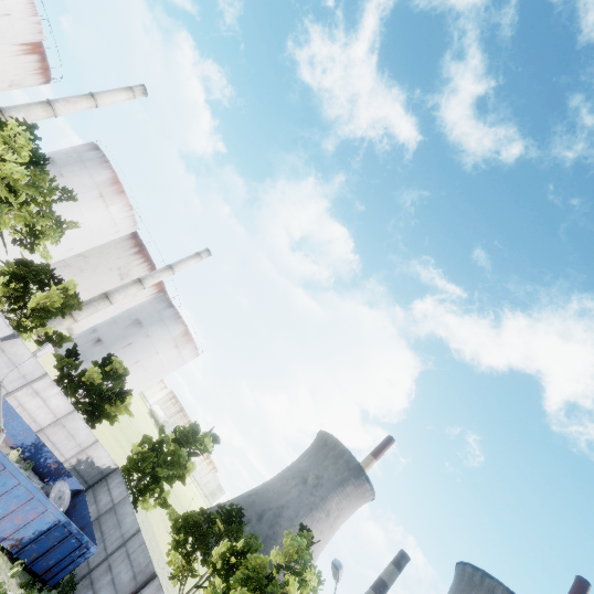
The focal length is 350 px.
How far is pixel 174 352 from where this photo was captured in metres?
58.2

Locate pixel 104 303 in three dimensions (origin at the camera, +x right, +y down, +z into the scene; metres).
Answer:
(-26.77, 0.61, 49.92)

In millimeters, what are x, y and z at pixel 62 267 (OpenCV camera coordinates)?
(-51612, -6803, 78897)

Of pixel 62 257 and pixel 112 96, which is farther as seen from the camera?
pixel 62 257

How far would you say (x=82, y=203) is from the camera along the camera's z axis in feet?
145

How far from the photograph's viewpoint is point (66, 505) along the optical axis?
63.8ft

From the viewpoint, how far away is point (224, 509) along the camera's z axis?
25851mm

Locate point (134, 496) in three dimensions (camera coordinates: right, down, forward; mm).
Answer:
(-11492, 13930, 26012)

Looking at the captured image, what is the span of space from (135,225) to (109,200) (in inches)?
219

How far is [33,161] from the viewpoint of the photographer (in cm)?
1986

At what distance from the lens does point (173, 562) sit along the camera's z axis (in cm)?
2325

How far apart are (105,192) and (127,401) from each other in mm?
30575

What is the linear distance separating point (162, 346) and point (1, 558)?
42.5m

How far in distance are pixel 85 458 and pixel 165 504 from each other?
648 cm

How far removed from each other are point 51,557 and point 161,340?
136 feet

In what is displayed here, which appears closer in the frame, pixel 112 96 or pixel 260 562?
pixel 260 562

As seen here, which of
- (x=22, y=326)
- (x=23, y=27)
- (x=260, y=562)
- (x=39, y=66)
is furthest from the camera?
(x=39, y=66)

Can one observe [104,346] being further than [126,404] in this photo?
Yes

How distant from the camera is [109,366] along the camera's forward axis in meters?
26.9

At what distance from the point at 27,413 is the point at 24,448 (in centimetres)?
287

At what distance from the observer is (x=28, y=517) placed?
15701mm

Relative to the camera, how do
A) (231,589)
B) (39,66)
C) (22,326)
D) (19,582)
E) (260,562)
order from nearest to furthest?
(19,582)
(231,589)
(260,562)
(22,326)
(39,66)

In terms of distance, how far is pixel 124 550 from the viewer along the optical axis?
20541 millimetres
